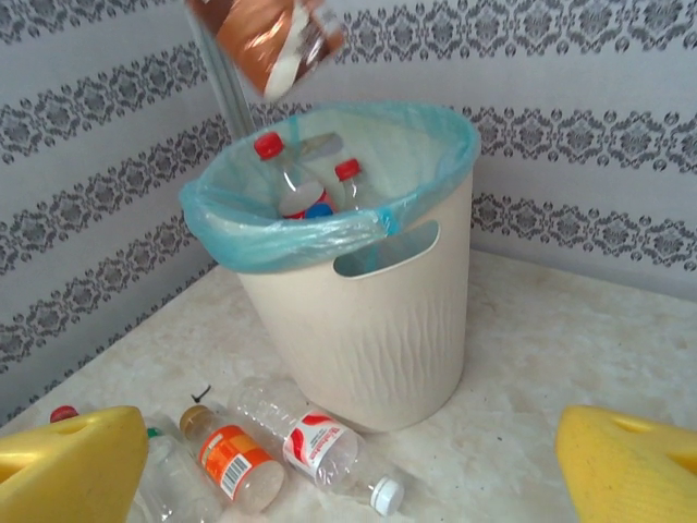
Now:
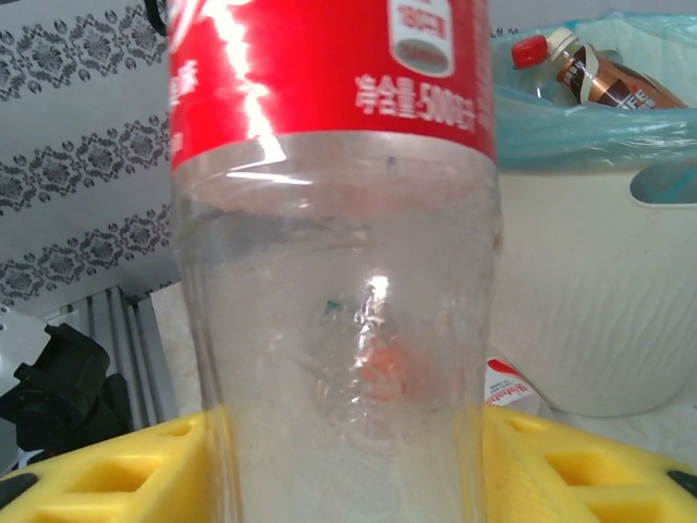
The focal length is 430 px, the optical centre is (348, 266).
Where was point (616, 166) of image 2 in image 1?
[316, 260]
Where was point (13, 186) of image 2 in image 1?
out of view
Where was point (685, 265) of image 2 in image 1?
[398, 310]
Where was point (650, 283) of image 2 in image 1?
[382, 329]
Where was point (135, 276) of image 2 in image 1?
out of view
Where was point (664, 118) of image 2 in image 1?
[330, 224]
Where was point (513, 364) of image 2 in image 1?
[328, 409]
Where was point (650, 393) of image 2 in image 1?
[434, 395]
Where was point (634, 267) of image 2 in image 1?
[365, 322]
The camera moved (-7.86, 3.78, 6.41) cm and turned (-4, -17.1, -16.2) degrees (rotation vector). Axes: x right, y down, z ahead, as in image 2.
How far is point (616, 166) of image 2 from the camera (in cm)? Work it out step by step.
Same point in image 1: (316, 260)
Lens distortion: small
With the camera's turn undone = (316, 260) rotated by (4, 17.1, 16.2) degrees = (452, 239)
Parallax in x = 452 − 616 = -164 px
Pixels from centre = 452 − 348 = 104 px
Depth = (focal length × move right − pixels from centre × move ahead) / parallax = (430 × (-7.86) − 104 × 6.41) / (-164) = (-3379.8 − 666.64) / (-164) = -4046.44 / (-164) = 24.7 cm
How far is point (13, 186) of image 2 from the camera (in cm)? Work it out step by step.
Same point in image 1: out of view, so can't triangulate
Estimated depth ≈ 56.9 cm
